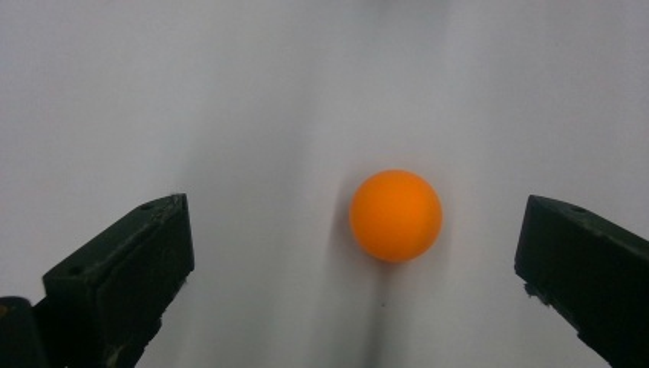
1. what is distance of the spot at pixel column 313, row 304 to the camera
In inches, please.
~6.6 inches.
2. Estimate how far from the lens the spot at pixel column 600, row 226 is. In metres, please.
~0.070 metres.
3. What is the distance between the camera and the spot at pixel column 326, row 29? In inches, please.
~8.3 inches.
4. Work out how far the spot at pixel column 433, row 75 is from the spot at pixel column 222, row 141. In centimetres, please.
~13.0 centimetres.
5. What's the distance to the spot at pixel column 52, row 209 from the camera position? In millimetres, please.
~201 millimetres.
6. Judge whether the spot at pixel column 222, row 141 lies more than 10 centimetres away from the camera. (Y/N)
Y.
